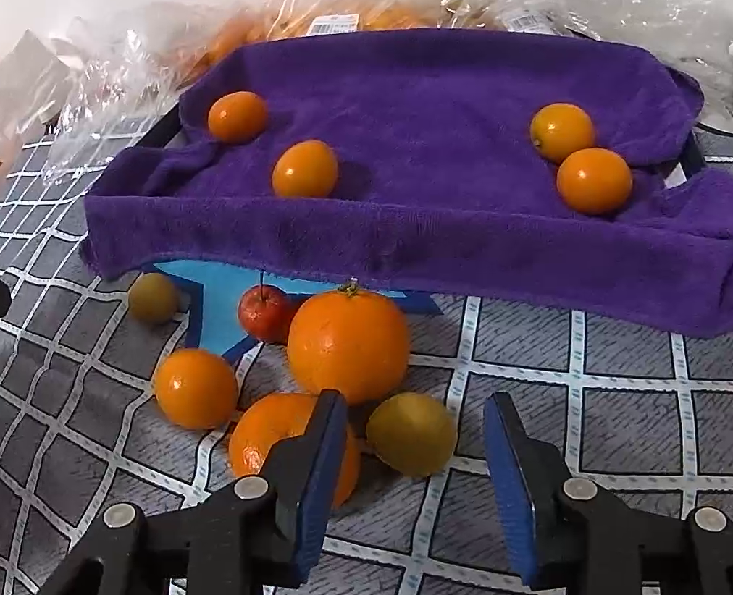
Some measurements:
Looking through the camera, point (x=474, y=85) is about 28.1 centimeters away.
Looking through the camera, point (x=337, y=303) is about 14.3 centimeters away.
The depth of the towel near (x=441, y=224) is 16.0 centimeters.
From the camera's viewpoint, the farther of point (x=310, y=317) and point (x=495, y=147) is point (x=495, y=147).
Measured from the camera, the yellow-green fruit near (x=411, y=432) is 12.9 centimeters away.
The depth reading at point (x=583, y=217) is 18.3 centimeters.
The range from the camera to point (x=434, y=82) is 29.2 centimeters.
